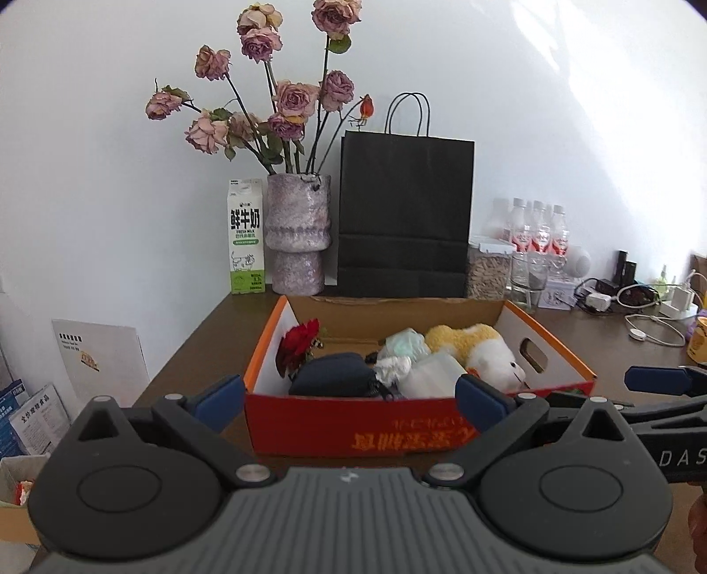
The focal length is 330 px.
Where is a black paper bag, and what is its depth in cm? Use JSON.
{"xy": [406, 188], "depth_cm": 60.0}
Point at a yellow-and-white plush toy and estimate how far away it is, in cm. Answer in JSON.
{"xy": [480, 347], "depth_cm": 35.0}
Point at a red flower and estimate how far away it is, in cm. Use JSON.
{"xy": [293, 349], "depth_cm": 34.1}
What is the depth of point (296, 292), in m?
0.66
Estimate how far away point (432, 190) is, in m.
0.60
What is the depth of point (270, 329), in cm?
35.2
